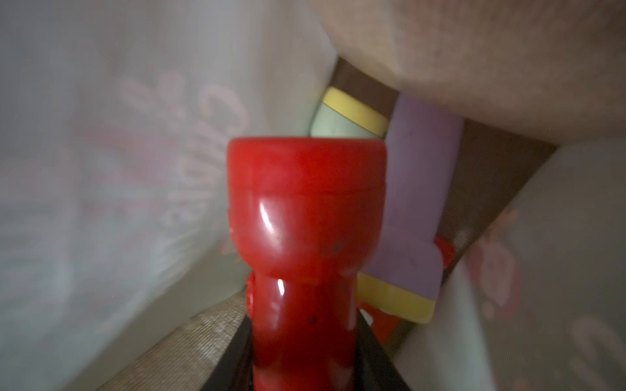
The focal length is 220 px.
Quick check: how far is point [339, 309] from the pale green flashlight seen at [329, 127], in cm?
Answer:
That's roughly 12.0 centimetres.
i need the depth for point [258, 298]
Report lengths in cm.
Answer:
It's roughly 6.4 centimetres from the lens.
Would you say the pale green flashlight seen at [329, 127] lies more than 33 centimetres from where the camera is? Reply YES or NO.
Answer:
NO
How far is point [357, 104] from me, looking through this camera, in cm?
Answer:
Estimated at 14.8 centimetres.
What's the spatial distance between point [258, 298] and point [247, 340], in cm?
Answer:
Roughly 1.3 centimetres.
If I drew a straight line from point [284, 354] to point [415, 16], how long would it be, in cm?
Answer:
About 10.1 centimetres, straight-line.
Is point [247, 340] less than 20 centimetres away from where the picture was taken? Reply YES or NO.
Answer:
YES
